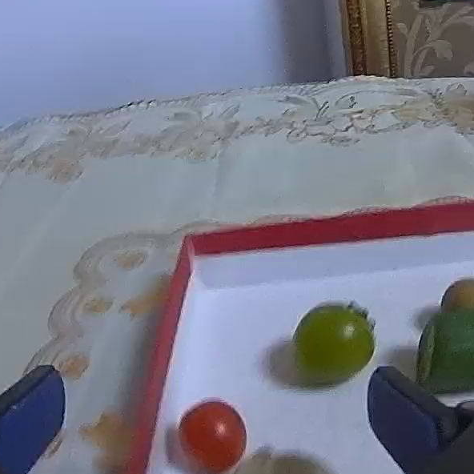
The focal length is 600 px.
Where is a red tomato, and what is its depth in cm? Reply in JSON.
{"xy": [213, 433], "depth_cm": 20.9}
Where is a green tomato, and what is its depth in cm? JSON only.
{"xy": [333, 339], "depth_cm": 23.7}
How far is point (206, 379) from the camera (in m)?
0.266
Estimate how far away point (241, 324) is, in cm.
29.7
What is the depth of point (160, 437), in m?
0.221
